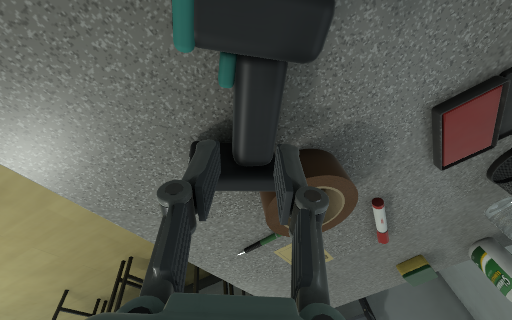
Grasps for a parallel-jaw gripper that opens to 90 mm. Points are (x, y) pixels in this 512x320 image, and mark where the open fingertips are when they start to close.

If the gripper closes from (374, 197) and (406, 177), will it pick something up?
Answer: No

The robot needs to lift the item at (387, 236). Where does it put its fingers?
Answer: [[368, 224], [389, 216]]

